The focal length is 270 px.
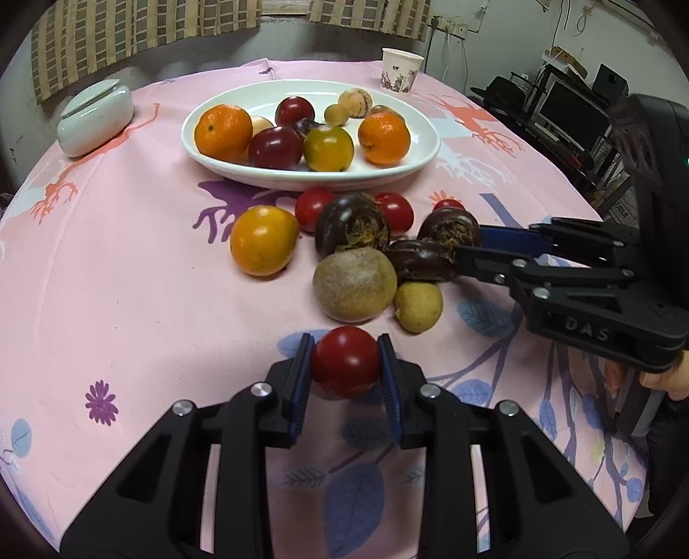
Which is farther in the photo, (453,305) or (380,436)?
(453,305)

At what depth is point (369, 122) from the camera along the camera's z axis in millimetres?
192

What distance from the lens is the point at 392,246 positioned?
139 mm

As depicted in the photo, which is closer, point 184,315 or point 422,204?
point 184,315

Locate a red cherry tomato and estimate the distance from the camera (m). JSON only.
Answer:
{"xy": [344, 361], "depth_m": 0.099}

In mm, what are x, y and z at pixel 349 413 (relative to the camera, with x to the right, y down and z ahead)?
(3, 67, 114)

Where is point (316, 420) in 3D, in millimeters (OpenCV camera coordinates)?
(-13, 69, 110)

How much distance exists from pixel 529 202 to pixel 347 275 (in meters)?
0.268

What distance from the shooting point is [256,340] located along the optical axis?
128 mm

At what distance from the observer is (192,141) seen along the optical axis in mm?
180

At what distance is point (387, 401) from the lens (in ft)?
0.293

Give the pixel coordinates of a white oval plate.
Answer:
(422, 159)

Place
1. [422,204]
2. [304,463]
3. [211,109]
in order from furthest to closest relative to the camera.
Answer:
[422,204] → [211,109] → [304,463]

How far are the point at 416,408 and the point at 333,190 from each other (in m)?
0.147

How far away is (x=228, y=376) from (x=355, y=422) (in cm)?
6.6

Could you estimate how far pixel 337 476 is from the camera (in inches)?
3.73

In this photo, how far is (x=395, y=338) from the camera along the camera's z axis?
140mm

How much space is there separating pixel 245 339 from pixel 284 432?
0.236 feet

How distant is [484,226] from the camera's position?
160 millimetres

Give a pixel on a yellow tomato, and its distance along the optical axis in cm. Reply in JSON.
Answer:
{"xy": [263, 240], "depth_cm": 12.9}
